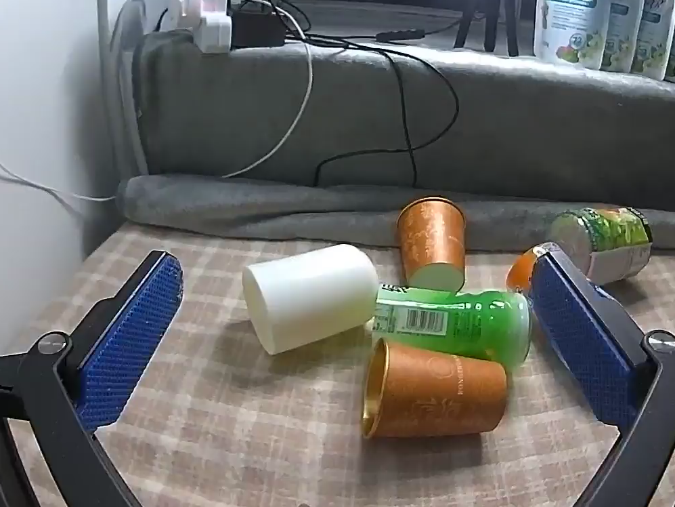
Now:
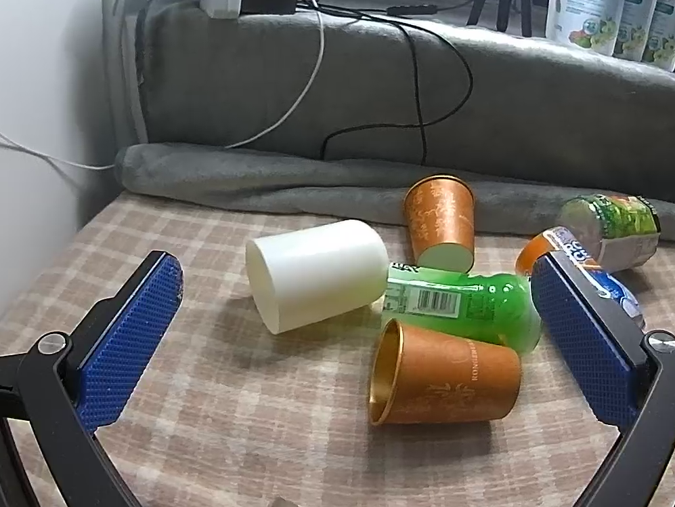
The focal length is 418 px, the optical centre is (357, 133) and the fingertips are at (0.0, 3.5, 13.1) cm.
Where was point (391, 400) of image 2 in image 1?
[379, 415]
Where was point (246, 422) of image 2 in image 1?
[245, 438]
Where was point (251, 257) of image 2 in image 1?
[247, 282]
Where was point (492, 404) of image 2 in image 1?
[479, 417]
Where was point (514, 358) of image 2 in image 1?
[500, 373]
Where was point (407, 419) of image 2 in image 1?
[397, 433]
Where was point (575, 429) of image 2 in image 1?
[567, 440]
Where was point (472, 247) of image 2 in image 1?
[462, 265]
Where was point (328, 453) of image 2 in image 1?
[323, 466]
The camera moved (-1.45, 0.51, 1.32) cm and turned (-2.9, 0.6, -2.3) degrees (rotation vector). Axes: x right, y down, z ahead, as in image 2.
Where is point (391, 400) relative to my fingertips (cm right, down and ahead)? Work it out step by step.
In image 1: (379, 415)
Lens distortion: too large to triangulate
Depth by eye ~ 19.4 cm
Right of the camera ~ 1.9 cm
Down from the camera ~ 14.6 cm
From the fingertips = (right, down, depth) - fingertips = (1.9, 14.6, 19.4) - (0.0, 3.5, 13.1) = (1.9, 11.1, 6.3) cm
Would the fingertips close on that exact spot? no
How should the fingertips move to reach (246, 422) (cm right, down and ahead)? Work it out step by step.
In image 1: (245, 438)
Lens distortion: too large to triangulate
Depth by eye ~ 20.9 cm
Right of the camera ~ -6.9 cm
Down from the camera ~ 18.1 cm
From the fingertips = (right, down, depth) - fingertips = (-6.9, 18.1, 20.9) - (0.0, 3.5, 13.1) = (-6.9, 14.6, 7.8) cm
Would the fingertips close on that exact spot? no
